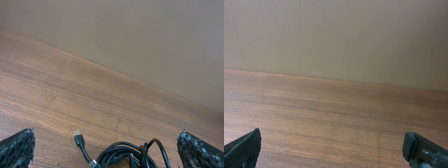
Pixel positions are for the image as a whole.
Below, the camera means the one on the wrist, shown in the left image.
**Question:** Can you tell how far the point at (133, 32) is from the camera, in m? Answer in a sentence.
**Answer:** The point at (133, 32) lies at roughly 0.56 metres from the camera.

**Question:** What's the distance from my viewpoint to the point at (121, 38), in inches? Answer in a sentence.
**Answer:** The point at (121, 38) has a depth from the camera of 23 inches.

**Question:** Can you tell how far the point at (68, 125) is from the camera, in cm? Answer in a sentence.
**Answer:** The depth of the point at (68, 125) is 31 centimetres.

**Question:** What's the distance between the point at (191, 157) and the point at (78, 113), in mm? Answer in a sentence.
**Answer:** Taking depth into account, the point at (191, 157) and the point at (78, 113) are 290 millimetres apart.

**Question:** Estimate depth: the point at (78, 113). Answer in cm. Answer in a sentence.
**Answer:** The point at (78, 113) is at a depth of 35 centimetres.

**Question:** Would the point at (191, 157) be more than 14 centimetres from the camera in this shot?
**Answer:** no

